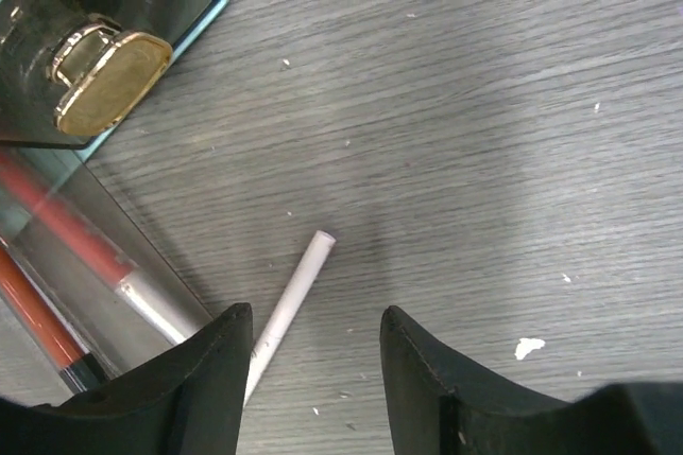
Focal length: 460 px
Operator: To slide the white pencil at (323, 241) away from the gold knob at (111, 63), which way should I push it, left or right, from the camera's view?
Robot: right
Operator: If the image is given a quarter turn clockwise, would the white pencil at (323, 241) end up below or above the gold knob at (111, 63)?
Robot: below
